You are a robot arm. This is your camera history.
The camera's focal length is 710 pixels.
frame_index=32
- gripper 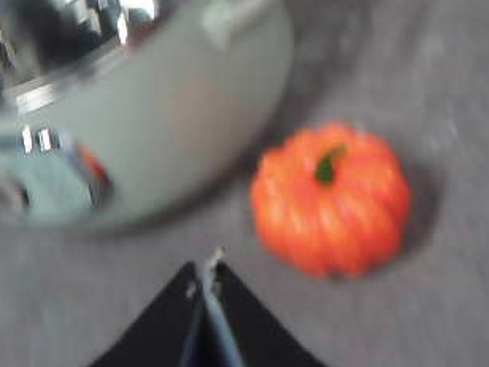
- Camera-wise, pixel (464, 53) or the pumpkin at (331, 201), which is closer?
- The pumpkin at (331, 201)
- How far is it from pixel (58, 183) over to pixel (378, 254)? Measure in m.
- 0.172 meters
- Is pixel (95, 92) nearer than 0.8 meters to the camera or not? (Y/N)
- Y
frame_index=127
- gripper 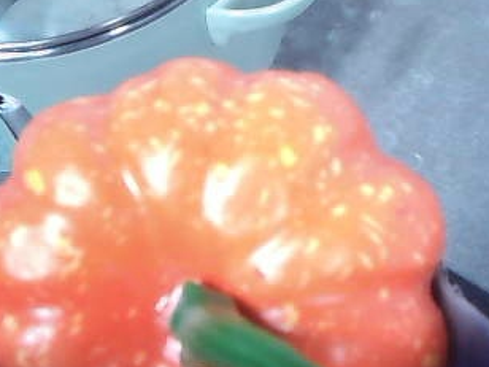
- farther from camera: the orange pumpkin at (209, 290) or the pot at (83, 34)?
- The pot
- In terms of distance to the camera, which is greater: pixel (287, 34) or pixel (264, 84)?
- Pixel (287, 34)
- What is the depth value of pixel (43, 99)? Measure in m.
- 0.311 meters
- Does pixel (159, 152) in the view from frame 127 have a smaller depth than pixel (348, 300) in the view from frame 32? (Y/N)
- Y
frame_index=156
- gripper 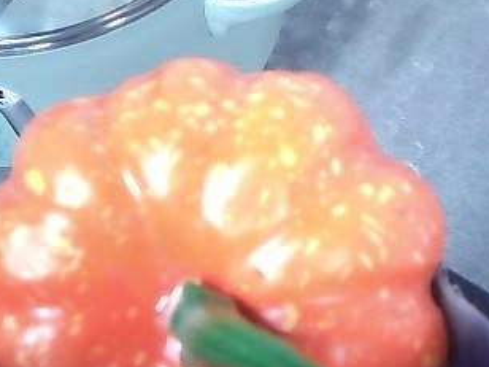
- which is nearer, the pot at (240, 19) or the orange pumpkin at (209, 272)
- The orange pumpkin
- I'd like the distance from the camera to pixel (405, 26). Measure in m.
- 0.458 meters
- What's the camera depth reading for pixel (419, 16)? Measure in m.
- 0.460 meters
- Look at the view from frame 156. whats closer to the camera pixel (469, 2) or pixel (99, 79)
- Pixel (99, 79)
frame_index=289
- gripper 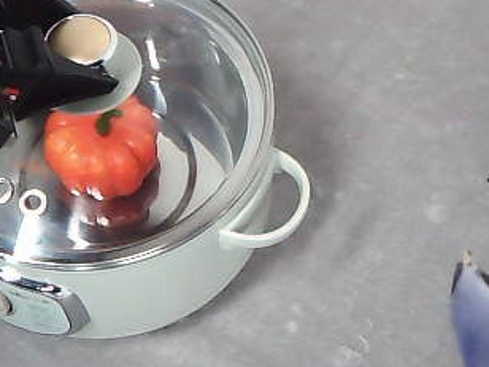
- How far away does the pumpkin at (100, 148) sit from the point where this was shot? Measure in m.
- 0.482 meters
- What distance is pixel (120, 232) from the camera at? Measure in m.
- 0.539 meters
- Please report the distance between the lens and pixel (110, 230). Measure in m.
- 0.537 meters
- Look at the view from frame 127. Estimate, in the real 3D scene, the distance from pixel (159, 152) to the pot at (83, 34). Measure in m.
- 0.209 meters
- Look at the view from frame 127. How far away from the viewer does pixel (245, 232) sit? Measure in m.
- 0.099 meters
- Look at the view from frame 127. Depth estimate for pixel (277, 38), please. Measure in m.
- 0.407 meters
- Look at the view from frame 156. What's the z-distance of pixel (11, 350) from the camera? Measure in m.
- 0.096 meters
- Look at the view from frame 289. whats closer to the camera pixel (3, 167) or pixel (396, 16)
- Pixel (3, 167)
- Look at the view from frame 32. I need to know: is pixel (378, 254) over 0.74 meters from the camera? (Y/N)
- N
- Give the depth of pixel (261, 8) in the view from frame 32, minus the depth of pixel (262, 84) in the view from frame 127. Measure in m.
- 0.256 meters
